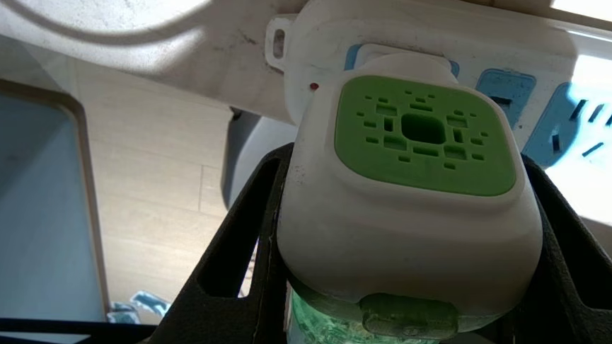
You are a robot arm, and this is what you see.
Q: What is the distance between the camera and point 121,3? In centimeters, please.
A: 16.8 centimeters
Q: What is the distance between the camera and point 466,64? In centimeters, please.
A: 13.0 centimeters
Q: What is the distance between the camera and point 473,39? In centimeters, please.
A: 12.7 centimeters
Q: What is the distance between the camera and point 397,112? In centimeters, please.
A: 9.1 centimeters
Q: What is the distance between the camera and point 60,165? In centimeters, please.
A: 119.8 centimeters
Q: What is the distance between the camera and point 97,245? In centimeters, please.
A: 157.1 centimeters
